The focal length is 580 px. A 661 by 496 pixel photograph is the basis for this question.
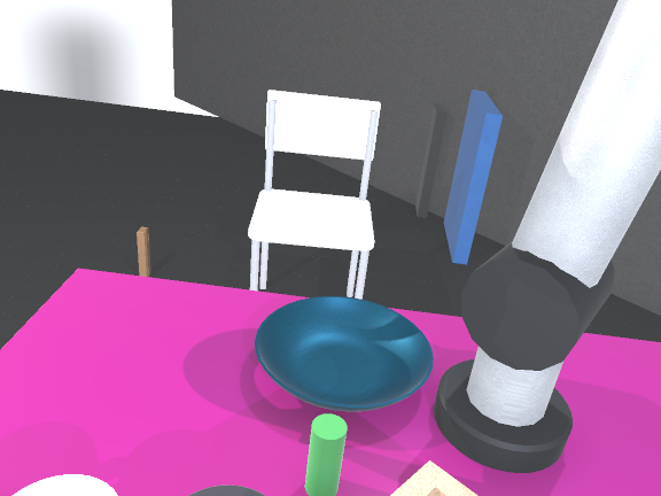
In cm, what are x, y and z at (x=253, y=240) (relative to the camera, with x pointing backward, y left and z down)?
(-199.9, 26.5, -2.5)

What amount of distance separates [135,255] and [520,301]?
2448 mm

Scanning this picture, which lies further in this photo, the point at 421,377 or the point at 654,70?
the point at 421,377

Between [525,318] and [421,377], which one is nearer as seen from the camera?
[525,318]

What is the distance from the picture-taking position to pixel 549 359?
469mm

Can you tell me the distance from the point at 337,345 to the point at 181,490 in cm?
24.8

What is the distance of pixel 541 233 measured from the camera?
0.46 metres

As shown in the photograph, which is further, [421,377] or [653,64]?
[421,377]

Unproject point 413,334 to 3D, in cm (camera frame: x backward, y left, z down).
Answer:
(-65.8, -9.5, 9.9)

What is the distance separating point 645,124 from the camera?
1.289 ft

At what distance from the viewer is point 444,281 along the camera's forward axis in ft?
9.02

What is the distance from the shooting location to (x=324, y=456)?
463mm

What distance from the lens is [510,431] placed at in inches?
20.94

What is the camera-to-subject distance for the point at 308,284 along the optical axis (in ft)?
8.56

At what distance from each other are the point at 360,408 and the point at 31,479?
28.2 cm

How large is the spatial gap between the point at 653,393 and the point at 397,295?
194.3cm

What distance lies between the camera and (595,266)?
0.46 m
